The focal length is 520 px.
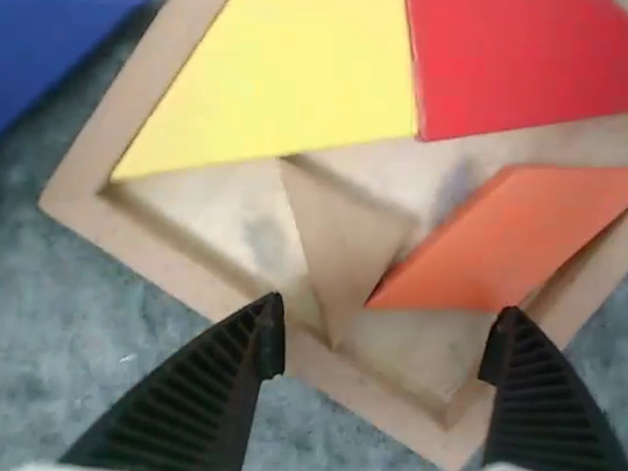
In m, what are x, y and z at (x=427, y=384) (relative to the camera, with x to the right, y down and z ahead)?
(0.030, 0.040, 0.140)

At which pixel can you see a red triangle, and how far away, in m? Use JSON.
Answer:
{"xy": [514, 29], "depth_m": 0.115}

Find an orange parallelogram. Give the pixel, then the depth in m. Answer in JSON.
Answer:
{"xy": [502, 240], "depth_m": 0.126}

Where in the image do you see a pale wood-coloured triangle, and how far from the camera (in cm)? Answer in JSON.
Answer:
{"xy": [337, 240], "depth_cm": 12.9}

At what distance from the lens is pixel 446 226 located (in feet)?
0.415

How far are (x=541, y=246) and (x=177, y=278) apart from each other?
0.088 meters

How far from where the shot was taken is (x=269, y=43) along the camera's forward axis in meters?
0.115

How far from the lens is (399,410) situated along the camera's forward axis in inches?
5.50

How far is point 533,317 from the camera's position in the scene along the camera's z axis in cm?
13.4

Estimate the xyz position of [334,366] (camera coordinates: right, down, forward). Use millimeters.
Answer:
(6, 34, 138)

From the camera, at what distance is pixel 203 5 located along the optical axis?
0.114m

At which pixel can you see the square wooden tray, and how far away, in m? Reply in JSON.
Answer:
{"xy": [175, 257], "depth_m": 0.126}

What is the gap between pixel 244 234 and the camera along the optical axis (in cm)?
13.0

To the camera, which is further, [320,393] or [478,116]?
[320,393]

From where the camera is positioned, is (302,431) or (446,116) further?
(302,431)

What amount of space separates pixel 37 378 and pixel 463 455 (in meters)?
0.112

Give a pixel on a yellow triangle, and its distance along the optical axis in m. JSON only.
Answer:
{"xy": [291, 78], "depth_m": 0.117}

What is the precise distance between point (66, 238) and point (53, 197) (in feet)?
0.037

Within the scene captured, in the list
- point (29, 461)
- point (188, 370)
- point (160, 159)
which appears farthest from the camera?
point (29, 461)

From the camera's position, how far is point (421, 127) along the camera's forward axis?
0.388ft

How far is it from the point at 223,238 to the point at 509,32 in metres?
0.081

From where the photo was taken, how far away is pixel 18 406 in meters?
0.139
